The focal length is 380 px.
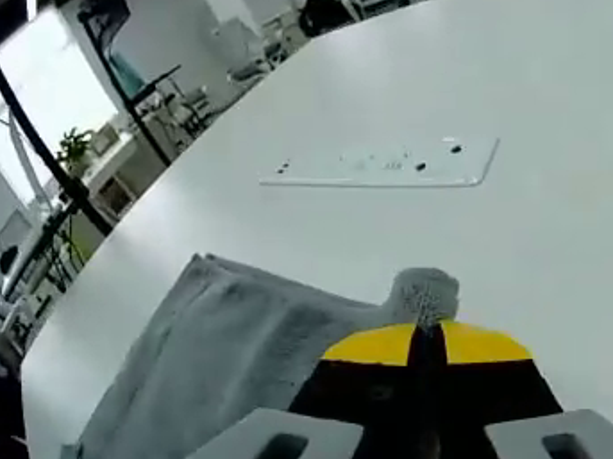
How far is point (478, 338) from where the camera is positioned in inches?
3.66

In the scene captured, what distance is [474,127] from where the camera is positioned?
30.1 centimetres

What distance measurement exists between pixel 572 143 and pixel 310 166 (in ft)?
0.922

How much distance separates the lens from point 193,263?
41.8 centimetres

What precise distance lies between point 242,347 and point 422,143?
240 mm

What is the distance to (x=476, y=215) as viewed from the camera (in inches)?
9.34

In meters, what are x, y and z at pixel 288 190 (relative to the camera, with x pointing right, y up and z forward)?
(-0.020, 0.043, 0.419)

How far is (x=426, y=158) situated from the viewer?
1.029 ft

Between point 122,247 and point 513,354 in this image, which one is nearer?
point 513,354

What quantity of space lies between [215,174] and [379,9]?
2.481m

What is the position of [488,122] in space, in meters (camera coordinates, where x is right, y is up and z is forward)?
(0.158, 0.093, 0.294)

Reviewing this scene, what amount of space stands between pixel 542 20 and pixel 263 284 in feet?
1.530

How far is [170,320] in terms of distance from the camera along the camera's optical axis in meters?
0.371

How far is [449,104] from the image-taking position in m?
0.351

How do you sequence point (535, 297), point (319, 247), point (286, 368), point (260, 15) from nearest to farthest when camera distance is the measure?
point (535, 297) < point (286, 368) < point (319, 247) < point (260, 15)

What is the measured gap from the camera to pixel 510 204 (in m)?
0.224

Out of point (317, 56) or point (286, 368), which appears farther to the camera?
point (317, 56)
